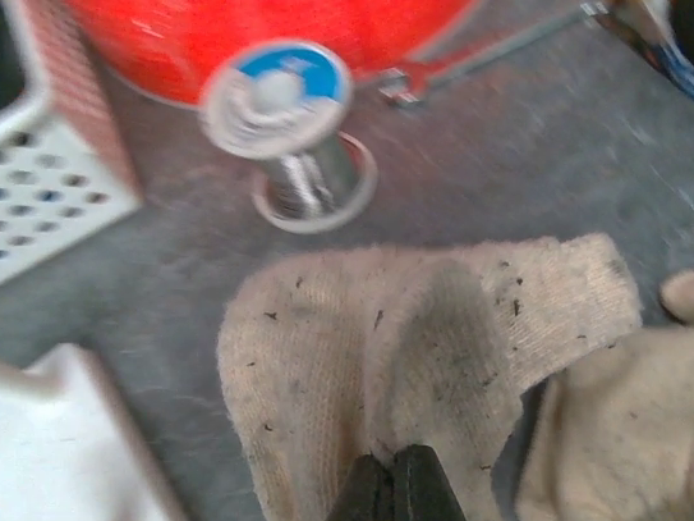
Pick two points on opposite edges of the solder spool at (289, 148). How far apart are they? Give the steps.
True span ~ 8.7 cm
Opposite edges: (260, 45), (313, 232)
Apparent span = sqrt((313 - 260)**2 + (232 - 45)**2) = 194 px
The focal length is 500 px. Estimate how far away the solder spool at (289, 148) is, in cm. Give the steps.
Depth = focal length * true span / apparent span = 500 * 8.7 / 194 = 22.4 cm
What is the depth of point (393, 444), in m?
0.082
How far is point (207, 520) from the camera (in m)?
0.205
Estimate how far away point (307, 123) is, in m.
0.201
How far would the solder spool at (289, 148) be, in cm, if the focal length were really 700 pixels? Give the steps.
Depth = focal length * true span / apparent span = 700 * 8.7 / 194 = 31.4 cm
